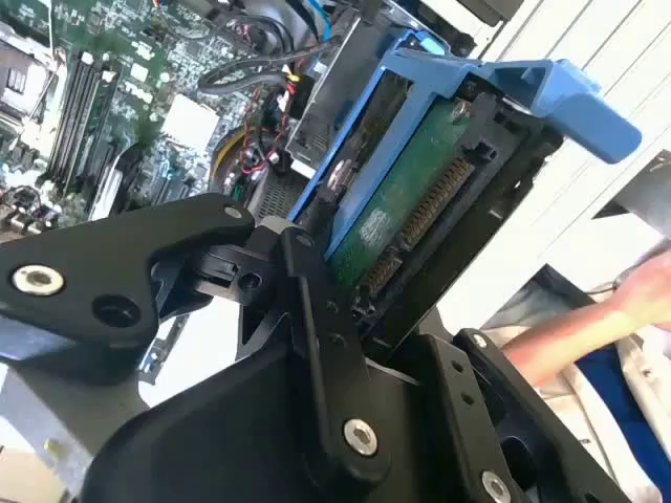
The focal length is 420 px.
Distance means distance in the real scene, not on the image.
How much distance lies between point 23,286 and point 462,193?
8.6 centimetres

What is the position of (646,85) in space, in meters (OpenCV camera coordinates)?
(0.313, -0.164, 0.411)

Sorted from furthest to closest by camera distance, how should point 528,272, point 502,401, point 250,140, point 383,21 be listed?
point 528,272 → point 250,140 → point 383,21 → point 502,401

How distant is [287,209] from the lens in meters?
0.36

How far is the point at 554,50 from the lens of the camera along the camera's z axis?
0.40m

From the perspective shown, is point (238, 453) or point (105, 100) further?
point (105, 100)

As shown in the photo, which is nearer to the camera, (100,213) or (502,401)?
(502,401)

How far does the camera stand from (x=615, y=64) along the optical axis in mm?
400

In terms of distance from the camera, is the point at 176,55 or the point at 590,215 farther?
the point at 590,215

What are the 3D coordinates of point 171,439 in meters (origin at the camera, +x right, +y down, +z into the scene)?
(-0.022, 0.026, 0.057)

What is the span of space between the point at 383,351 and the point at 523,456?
0.134ft

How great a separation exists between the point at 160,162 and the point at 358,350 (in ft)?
1.36

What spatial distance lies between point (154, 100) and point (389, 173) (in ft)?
1.19

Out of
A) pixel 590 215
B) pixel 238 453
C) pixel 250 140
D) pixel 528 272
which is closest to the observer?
pixel 238 453

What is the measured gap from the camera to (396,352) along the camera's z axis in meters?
0.11

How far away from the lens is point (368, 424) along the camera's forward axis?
0.07 m

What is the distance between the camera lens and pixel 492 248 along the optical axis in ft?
1.68

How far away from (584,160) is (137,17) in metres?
0.47

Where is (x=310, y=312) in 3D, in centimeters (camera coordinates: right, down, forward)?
(-0.5, 1.3, 8.6)

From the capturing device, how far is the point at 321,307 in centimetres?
8.9

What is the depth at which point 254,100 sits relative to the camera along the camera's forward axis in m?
0.40

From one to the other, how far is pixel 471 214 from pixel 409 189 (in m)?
0.02

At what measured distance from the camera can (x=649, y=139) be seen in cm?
44.1
